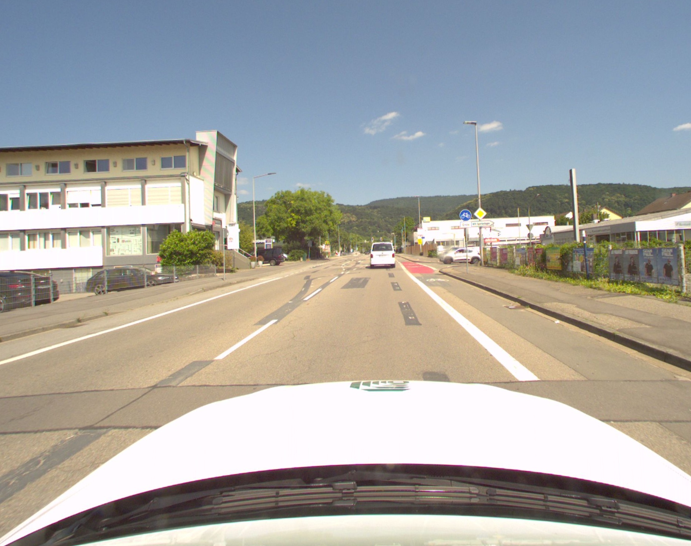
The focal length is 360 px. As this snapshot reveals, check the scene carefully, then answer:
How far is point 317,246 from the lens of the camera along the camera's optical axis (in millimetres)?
72324

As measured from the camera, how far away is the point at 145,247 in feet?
105

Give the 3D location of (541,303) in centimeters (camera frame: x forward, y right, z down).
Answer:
(858, 482, 72)

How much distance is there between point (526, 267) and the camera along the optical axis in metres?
14.3

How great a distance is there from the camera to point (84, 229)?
1279 inches

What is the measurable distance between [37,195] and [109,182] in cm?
625

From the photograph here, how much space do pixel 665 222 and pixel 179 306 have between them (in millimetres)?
50009

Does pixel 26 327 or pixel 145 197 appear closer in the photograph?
pixel 26 327

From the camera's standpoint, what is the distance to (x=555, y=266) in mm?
13349

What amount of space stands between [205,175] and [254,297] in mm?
25160

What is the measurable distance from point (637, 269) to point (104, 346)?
40.2 ft

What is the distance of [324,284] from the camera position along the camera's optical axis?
16.5 m

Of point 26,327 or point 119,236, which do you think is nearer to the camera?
point 26,327

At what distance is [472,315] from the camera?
26.3 ft

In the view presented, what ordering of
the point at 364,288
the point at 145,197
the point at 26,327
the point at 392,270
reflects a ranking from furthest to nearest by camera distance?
1. the point at 145,197
2. the point at 392,270
3. the point at 364,288
4. the point at 26,327

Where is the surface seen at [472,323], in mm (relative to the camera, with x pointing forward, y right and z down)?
(7091, 2539, 983)

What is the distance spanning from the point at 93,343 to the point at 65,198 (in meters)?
32.1

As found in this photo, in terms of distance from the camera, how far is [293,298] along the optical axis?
1220cm

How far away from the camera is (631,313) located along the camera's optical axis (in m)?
6.56

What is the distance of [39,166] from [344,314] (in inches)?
1521

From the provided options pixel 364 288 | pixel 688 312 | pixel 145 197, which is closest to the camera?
pixel 688 312

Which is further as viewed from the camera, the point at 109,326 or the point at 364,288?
the point at 364,288

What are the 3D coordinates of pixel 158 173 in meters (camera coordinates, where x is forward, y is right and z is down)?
(33.08, -16.45, -8.85)
